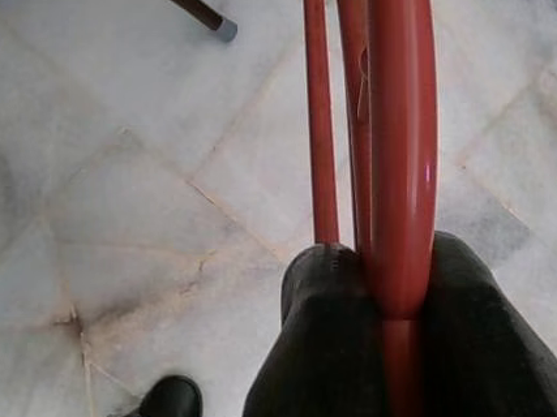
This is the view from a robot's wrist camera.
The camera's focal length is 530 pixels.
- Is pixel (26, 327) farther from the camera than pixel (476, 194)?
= No
